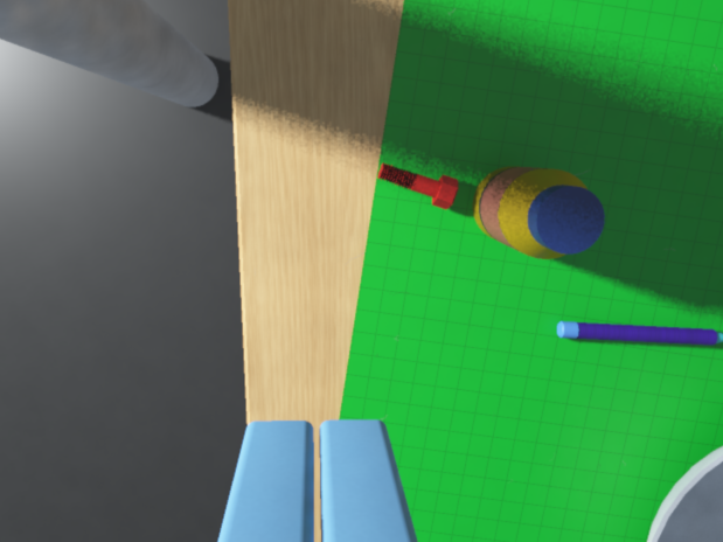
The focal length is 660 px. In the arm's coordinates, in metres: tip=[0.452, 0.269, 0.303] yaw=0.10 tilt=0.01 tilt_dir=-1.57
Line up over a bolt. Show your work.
Bolt: pixel (423, 185)
Spot straight below the gripper: (315, 239)
Gap right in the image ≈ 0.060 m
Gap up in the image ≈ 0.031 m
Image right, in the arm's axes = (cos(yaw), sin(yaw)) = (cos(0.10), sin(0.10)) = (0.995, 0.100)
Image up, in the arm's axes = (-sin(yaw), cos(yaw)) = (-0.100, 0.995)
Move = gap right * image right + gap up * image up = 0.060 * (0.995, 0.100) + 0.031 * (-0.100, 0.995) = (0.057, 0.037) m
New position = tip + move = (0.452, 0.269) + (0.057, 0.037) = (0.509, 0.306) m
Length of the move = sqrt(0.057^2 + 0.037^2) = 0.068 m
Lined up before the move (within 0.02 m)? 0.068 >= 0.02, so no
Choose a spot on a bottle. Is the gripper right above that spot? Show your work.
Bottle: pixel (539, 212)
Spot straight below the gripper: (315, 239)
Gap right in the image ≈ 0.099 m
Gap up in the image ≈ 0.023 m
Image right, in the arm's axes = (cos(yaw), sin(yaw)) = (cos(0.10), sin(0.10)) = (0.995, 0.100)
Image up, in the arm's axes = (-sin(yaw), cos(yaw)) = (-0.100, 0.995)
Move = gap right * image right + gap up * image up = 0.099 * (0.995, 0.100) + 0.023 * (-0.100, 0.995) = (0.096, 0.033) m
New position = tip + move = (0.452, 0.269) + (0.096, 0.033) = (0.548, 0.302) m
Length of the move = sqrt(0.096^2 + 0.033^2) = 0.102 m
Lined up (within 0.02 m)? 0.102 >= 0.02, so no
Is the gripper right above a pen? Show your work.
Pen: pixel (640, 333)
Spot straight below the gripper: (315, 239)
Gap right in the image ≈ 0.188 m
Gap up in the image ≈ -0.055 m
Image right, in the arm's axes = (cos(yaw), sin(yaw)) = (cos(0.10), sin(0.10)) = (0.995, 0.100)
Image up, in the arm's axes = (-sin(yaw), cos(yaw)) = (-0.100, 0.995)
Move = gap right * image right + gap up * image up = 0.188 * (0.995, 0.100) + (-0.055) * (-0.100, 0.995) = (0.193, -0.036) m
New position = tip + move = (0.452, 0.269) + (0.193, -0.036) = (0.645, 0.233) m
Length of the move = sqrt(0.193^2 + (-0.036)^2) = 0.196 m
Lined up (within 0.02 m)? 0.196 >= 0.02, so no
